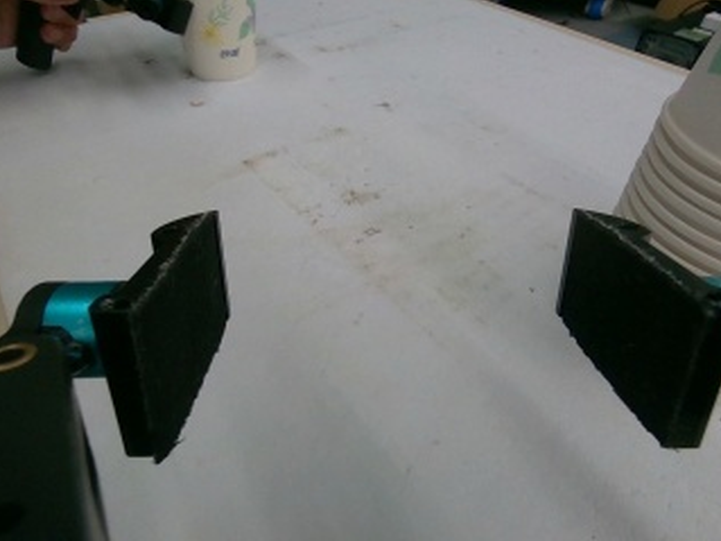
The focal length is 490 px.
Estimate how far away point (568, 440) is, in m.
0.17
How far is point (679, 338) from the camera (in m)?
0.08
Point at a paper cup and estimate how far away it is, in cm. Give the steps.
Pixel: (220, 35)
Edge pixels: (184, 39), (254, 39)
Apparent size = 254 - 184 = 70 px
Actual size ≈ 5.1 cm
Distance = focal length × actual size / apparent size = 490 × 5.1 / 70 = 35.7 cm
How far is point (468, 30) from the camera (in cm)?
47.6
